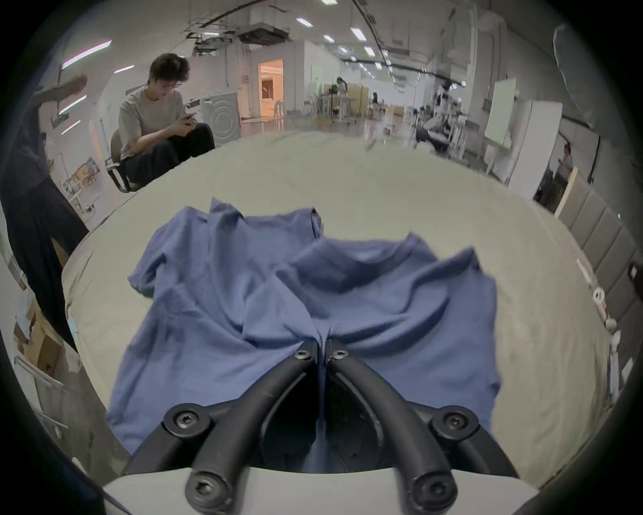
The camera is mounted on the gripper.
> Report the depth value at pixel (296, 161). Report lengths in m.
Around 0.516 m
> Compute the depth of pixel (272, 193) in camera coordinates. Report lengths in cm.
Around 37.6 cm
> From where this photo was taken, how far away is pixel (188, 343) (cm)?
Around 15.4 cm
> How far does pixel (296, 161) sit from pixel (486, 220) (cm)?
Around 55.2 cm
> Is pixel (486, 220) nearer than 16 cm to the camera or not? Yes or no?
No
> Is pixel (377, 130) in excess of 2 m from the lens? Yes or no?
Yes
